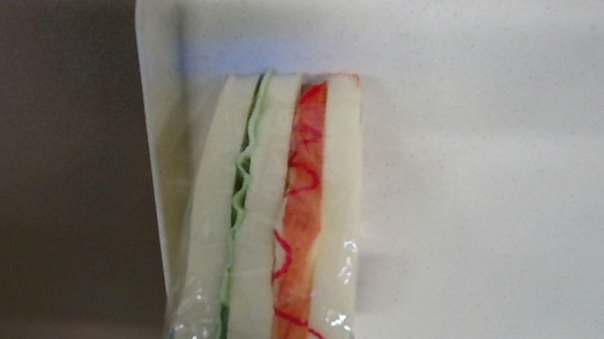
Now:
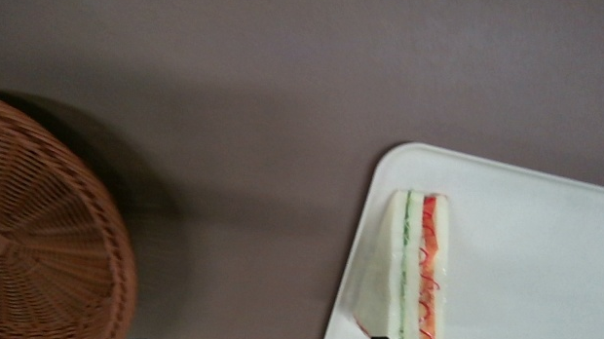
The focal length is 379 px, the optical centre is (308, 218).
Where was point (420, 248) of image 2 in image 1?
[274, 233]
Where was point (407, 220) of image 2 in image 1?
[246, 155]
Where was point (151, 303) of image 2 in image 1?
out of view
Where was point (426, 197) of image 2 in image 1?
[304, 85]
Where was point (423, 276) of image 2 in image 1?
[280, 312]
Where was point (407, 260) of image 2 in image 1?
[236, 273]
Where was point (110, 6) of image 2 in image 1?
out of view
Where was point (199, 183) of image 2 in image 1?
out of view
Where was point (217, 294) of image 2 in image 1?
out of view
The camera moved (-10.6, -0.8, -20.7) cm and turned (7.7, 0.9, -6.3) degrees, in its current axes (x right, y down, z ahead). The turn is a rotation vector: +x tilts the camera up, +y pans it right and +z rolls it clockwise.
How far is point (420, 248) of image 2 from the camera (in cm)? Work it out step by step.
In image 1: (274, 233)
Lens distortion: small
Without the rotation = (274, 233) rotated by (-7.7, -0.9, 6.3) degrees = (263, 280)
Disparity in x = 263 - 420 = -157 px
Pixels from centre = 263 - 308 = -45 px
Depth = (focal length * move right - pixels from centre * move ahead) / disparity = (379 * (-10.6) - (-45) * (-20.7)) / (-157) = (-4017.4 - 931.5) / (-157) = -4948.9 / (-157) = 31.5 cm
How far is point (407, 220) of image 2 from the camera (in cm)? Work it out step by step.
In image 1: (246, 155)
Lens distortion: small
Without the rotation = (246, 155) rotated by (-7.7, -0.9, 6.3) degrees = (245, 200)
Disparity in x = 245 - 407 = -162 px
Pixels from centre = 245 - 308 = -63 px
Depth = (focal length * move right - pixels from centre * move ahead) / disparity = (379 * (-10.6) - (-63) * (-20.7)) / (-162) = (-4017.4 - 1304.1) / (-162) = -5321.5 / (-162) = 32.8 cm
